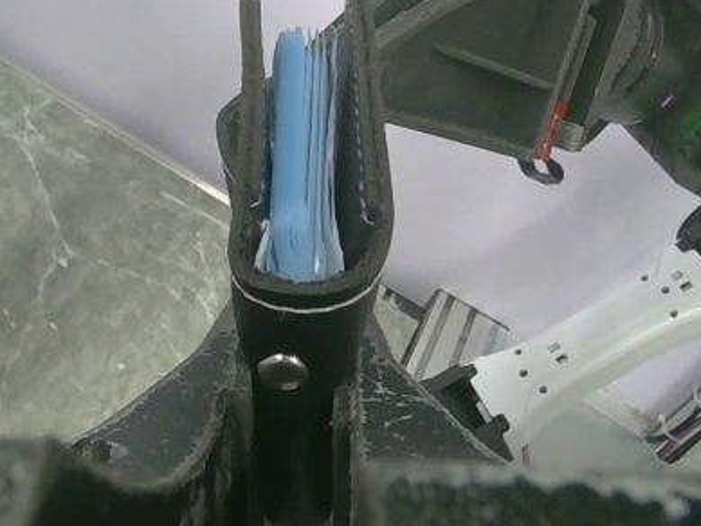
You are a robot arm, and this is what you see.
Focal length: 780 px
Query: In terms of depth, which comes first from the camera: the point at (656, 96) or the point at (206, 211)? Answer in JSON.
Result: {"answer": "point at (656, 96)"}
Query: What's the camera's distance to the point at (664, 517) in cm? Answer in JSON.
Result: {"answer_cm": 3.3}
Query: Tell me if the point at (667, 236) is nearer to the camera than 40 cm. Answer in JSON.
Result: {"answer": false}
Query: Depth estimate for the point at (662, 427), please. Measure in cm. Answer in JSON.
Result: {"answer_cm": 86.9}
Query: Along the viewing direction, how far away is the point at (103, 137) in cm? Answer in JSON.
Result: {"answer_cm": 86.0}
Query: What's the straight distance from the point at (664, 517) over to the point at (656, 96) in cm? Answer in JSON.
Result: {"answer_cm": 31.8}
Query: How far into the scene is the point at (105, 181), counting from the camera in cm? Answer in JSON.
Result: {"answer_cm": 81.1}
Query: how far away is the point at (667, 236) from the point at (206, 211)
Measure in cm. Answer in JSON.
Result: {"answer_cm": 48.0}
